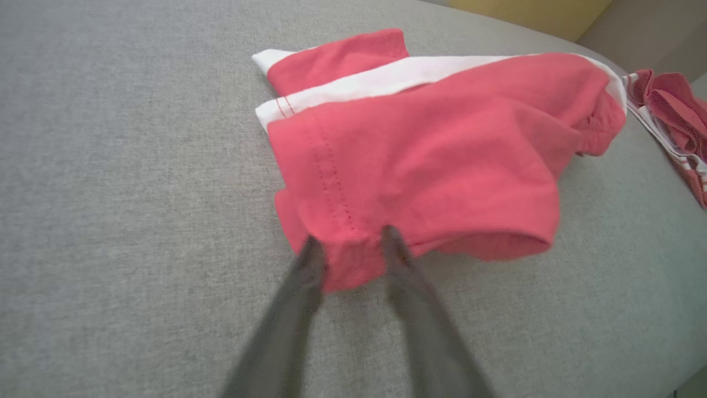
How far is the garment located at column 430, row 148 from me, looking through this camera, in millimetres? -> 102 millimetres
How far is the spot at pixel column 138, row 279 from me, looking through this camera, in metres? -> 0.107 metres
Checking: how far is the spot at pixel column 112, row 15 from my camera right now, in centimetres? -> 17.4 centimetres
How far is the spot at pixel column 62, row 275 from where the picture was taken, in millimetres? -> 100 millimetres
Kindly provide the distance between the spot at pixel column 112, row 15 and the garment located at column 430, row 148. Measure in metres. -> 0.236 metres
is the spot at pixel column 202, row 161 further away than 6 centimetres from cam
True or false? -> true
